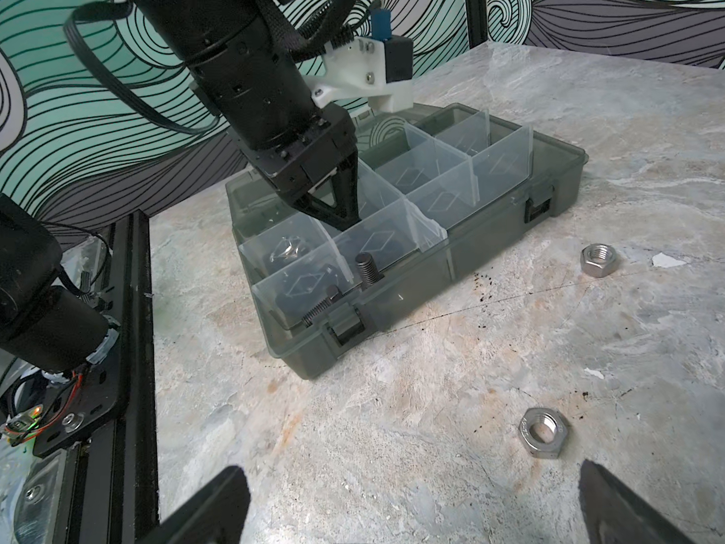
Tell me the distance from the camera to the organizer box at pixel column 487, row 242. 283 mm
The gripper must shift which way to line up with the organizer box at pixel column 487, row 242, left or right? right
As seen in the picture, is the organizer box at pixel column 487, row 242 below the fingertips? no
